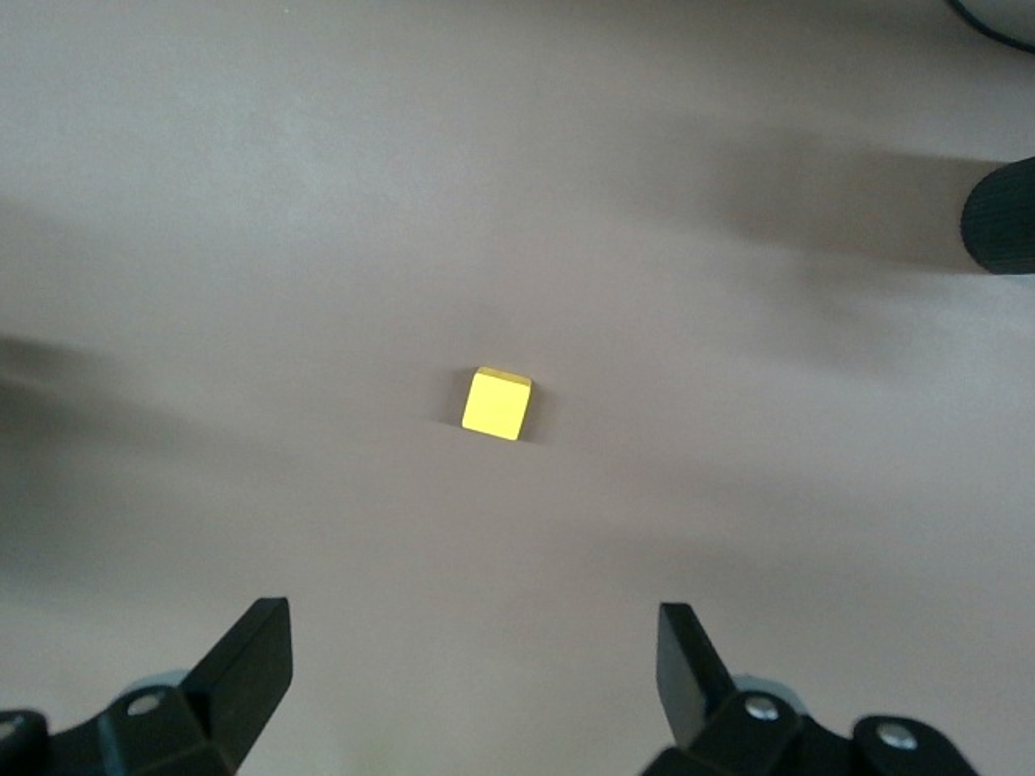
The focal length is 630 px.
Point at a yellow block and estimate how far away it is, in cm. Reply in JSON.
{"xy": [497, 403], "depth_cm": 53.8}
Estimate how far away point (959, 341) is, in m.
0.563
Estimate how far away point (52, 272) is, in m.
0.584
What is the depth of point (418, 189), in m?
0.560
